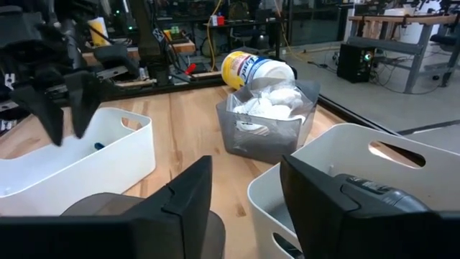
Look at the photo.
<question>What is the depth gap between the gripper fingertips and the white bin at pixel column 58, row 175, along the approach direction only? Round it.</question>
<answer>Ignoring sideways offset, the white bin at pixel column 58, row 175 is ahead of the fingertips along the gripper's pointing direction by 12 centimeters.</answer>
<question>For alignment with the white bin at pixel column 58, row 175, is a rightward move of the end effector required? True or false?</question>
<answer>False.</answer>
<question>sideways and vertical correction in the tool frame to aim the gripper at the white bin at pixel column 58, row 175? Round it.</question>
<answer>The alignment correction needed for the white bin at pixel column 58, row 175 in the gripper's own frame is 19 centimeters left and 8 centimeters down.</answer>
